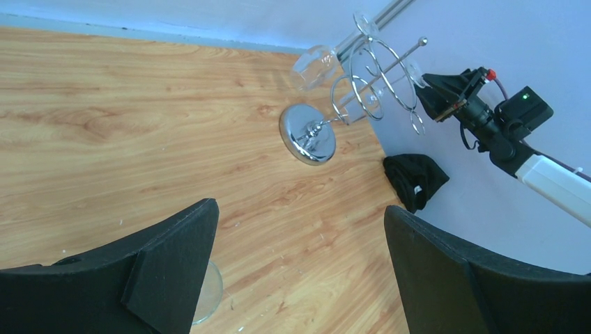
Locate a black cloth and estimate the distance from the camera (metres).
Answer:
(417,179), 0.781 metres

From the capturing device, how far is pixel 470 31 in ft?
2.35

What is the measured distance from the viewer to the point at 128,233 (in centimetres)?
38.3

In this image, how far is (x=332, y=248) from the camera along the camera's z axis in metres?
0.59

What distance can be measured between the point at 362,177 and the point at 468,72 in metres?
0.32

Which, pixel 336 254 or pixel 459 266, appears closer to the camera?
pixel 459 266

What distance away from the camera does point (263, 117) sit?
0.61 m

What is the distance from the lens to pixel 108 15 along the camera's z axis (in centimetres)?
47.0

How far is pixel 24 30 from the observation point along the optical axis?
1.312ft

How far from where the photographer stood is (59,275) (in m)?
0.05

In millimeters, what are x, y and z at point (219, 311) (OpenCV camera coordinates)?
(-114, 197, 417)

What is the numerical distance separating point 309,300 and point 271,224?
146 millimetres

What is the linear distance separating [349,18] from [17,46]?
68.5 centimetres

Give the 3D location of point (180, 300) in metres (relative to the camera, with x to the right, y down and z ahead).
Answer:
(-0.043, 0.046, 0.106)

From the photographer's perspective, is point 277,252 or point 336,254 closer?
point 277,252

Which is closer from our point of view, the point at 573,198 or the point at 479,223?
the point at 573,198

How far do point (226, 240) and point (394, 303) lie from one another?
403mm

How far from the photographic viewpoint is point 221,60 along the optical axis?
60.4cm
